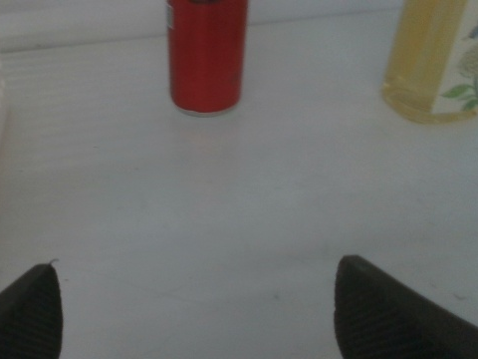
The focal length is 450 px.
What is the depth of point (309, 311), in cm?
21.8
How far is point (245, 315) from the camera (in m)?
0.218
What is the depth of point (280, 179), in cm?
29.4
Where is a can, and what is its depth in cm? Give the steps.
Pixel: (207, 55)
Endpoints: (169, 56), (243, 56)
Span in pixels = 243 - 169 = 74 px
Real span ~ 5.3 cm
Distance = focal length * real span / span in pixels = 450 * 5.3 / 74 = 32.2 cm
